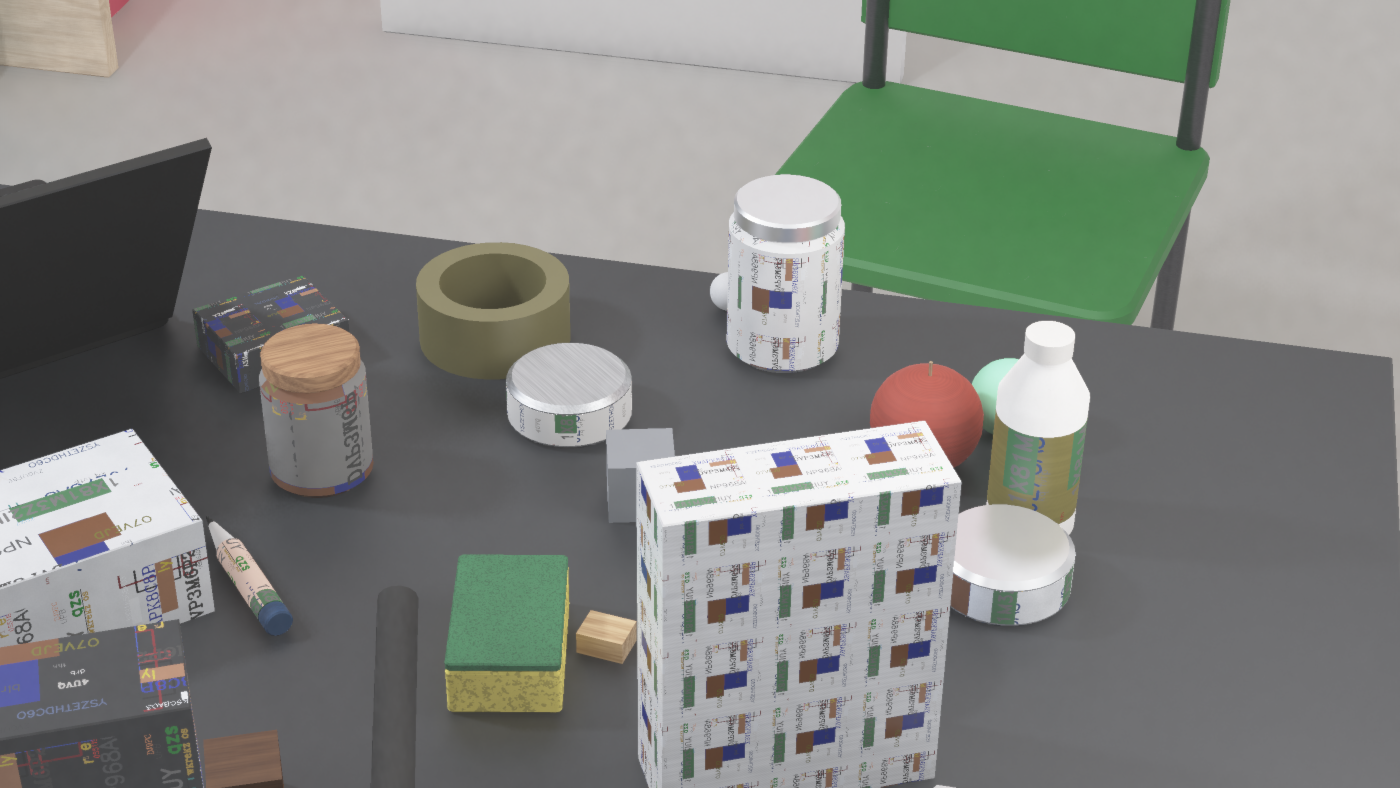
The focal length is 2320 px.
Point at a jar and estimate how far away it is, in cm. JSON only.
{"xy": [785, 273], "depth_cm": 158.4}
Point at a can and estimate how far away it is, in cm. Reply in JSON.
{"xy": [568, 395], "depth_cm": 154.8}
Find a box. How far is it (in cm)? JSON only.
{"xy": [254, 322], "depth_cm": 162.5}
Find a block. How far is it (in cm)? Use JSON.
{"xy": [606, 636], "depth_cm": 137.4}
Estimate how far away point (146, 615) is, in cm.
138.5
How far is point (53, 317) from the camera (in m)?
1.585
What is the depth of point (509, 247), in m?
1.683
